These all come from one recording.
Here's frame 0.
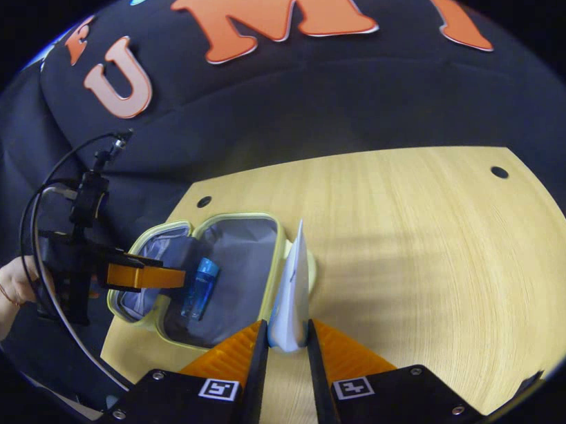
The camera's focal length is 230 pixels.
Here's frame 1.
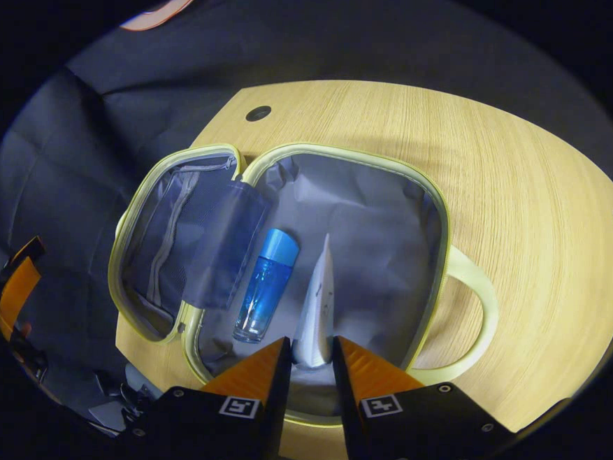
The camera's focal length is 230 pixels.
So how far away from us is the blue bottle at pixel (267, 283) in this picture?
approximately 22.3 centimeters

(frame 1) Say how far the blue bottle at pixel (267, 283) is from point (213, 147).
approximately 23.1 centimeters

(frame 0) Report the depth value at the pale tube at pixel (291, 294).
approximately 12.4 centimeters

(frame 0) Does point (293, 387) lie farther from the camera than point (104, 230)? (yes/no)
no

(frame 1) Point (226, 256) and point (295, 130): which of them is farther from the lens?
point (295, 130)

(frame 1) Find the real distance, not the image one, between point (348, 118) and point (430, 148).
approximately 14.4 centimeters

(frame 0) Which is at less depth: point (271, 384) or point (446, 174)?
point (271, 384)

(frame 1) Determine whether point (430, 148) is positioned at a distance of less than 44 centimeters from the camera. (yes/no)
yes

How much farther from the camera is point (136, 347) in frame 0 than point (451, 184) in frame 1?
8.4 centimeters

